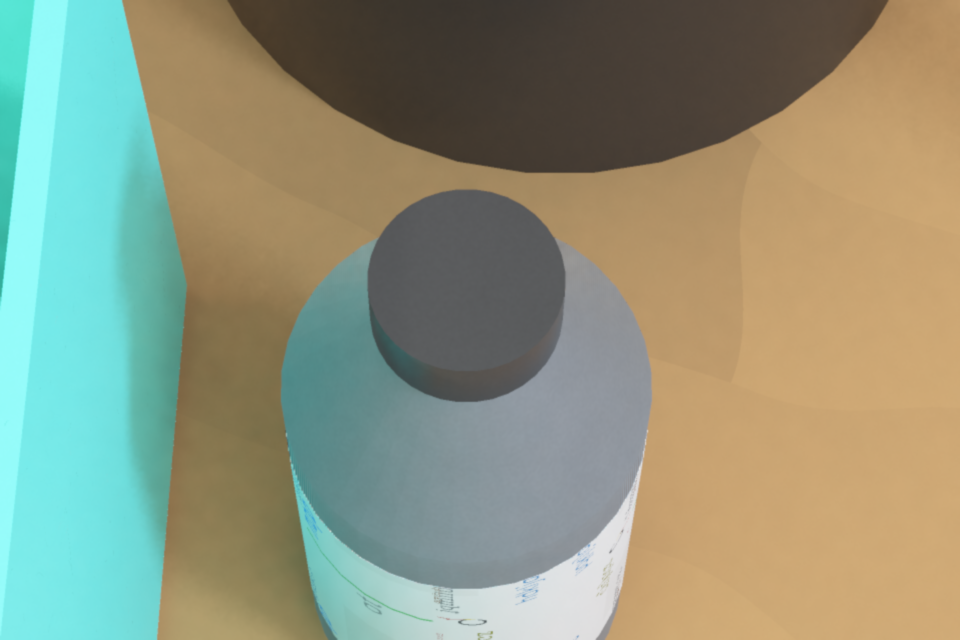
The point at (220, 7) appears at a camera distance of 617 mm.
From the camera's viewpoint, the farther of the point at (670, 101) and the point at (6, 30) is the point at (670, 101).
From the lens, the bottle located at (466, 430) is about 448 mm away.
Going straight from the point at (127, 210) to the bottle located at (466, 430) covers 84 mm.
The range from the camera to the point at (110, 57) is 468 mm.
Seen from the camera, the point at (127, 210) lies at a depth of 495 mm.
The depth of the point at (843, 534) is 572 mm.
